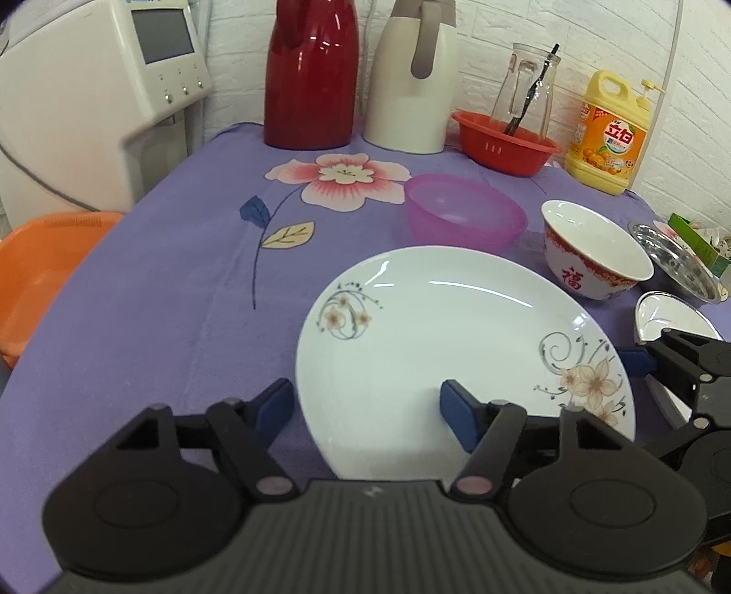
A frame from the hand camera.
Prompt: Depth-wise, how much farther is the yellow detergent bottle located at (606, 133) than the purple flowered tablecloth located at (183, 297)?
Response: I'd say 26.7 cm.

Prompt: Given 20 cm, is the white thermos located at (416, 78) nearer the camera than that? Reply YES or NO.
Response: NO

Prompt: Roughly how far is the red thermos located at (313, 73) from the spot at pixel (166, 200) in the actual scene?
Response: Close to 25.4 cm.

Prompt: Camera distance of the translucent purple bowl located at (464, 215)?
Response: 29.6 cm from the camera.

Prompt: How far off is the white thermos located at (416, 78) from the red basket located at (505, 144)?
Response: Close to 15.7 cm.

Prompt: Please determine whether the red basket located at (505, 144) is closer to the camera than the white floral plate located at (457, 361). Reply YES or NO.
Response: NO

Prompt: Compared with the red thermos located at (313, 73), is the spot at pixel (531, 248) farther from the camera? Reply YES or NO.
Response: NO

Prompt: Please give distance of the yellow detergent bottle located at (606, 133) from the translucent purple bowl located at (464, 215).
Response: It comes to 44.4 cm.

